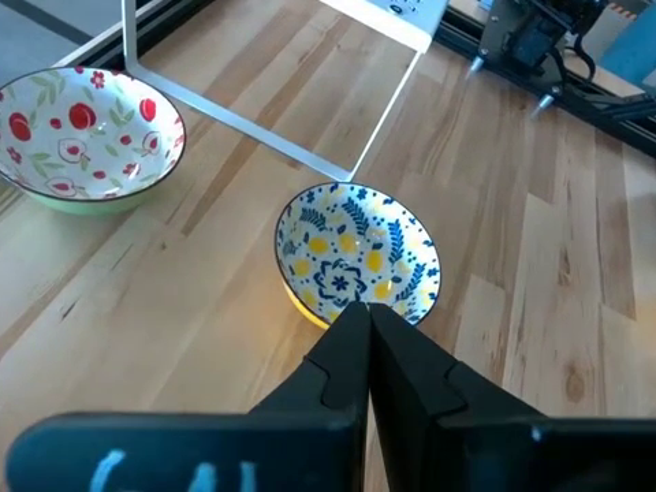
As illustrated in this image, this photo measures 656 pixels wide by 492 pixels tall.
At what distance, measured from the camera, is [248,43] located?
1.566 feet

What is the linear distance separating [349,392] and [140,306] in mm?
263

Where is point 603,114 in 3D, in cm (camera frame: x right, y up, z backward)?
(37.7, 18.0, -59.7)

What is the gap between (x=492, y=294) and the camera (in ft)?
1.280

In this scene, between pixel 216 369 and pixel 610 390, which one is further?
pixel 610 390

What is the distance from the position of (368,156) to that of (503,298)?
18.5cm

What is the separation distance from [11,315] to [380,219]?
252 millimetres

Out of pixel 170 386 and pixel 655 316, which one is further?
pixel 655 316

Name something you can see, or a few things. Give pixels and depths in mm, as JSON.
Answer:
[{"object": "blue-and-yellow bowl", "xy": [356, 257], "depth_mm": 351}]

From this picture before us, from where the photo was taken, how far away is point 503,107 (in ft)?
1.858

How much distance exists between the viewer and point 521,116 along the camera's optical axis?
566 millimetres

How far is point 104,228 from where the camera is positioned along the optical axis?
1.032ft

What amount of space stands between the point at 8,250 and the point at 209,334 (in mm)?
139

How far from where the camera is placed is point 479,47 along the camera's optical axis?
1.946 feet

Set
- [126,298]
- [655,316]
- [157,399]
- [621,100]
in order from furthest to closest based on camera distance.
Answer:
1. [621,100]
2. [655,316]
3. [126,298]
4. [157,399]

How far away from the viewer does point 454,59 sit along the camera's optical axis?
0.594 metres

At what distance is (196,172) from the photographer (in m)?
0.365

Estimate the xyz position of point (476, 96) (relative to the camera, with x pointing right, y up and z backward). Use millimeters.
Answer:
(188, 190, -560)
